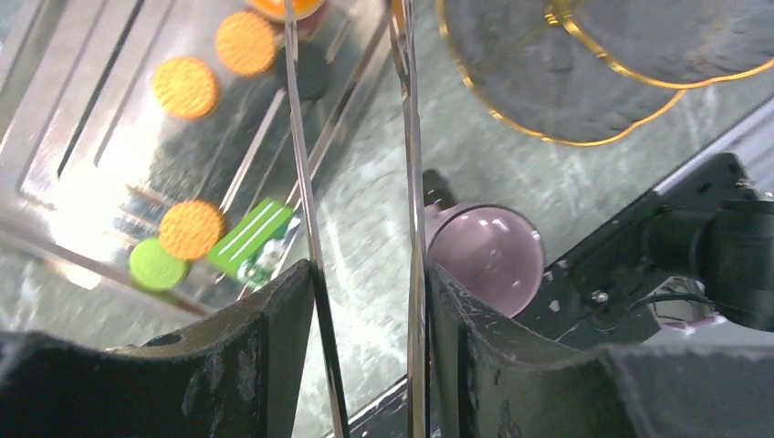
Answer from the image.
(1) Where's the green disc seen at (156, 265) relative to the claw, left or right? Answer in a sentence.
Solution: Relative to the gripper, the green disc seen at (156, 265) is on the left.
(2) Sideways adjustment for the green wrapped sweet seen at (255, 239) (mm)? Roughly is fine. Answer in a sentence.
Solution: The off-center distance of the green wrapped sweet seen at (255, 239) from the gripper centerline is 98 mm to the left.
(3) Could you estimate how far the black disc seen at (311, 77) is from the fingertips of the gripper (mm)? Roughly is fine. Answer in a sentence.
Solution: The Euclidean distance from the gripper fingertips to the black disc seen at (311, 77) is 227 mm.
